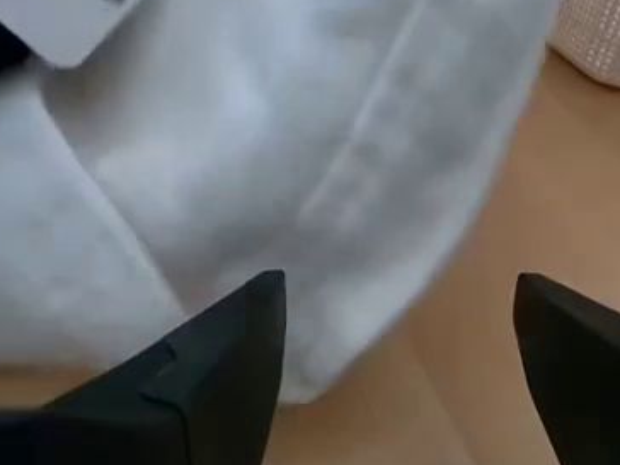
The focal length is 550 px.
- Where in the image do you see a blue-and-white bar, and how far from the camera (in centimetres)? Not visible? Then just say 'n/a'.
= n/a
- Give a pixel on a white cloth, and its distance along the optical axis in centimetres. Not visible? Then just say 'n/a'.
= (251, 155), 11.3 cm
